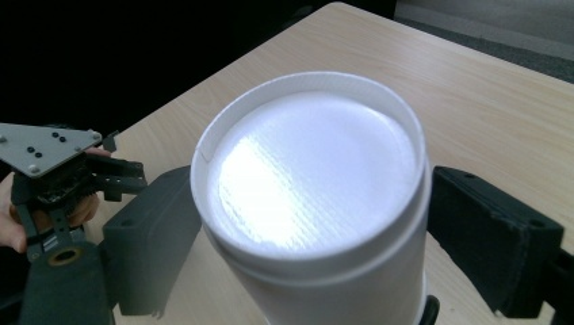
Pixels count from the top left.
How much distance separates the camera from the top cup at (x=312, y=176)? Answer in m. around 0.080 m
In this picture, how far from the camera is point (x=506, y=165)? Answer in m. around 0.323 m
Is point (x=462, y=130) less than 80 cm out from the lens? yes
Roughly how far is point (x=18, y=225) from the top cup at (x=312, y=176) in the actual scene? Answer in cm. around 30.2 cm
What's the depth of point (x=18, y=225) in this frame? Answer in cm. around 25.4 cm
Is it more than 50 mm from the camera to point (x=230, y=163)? yes
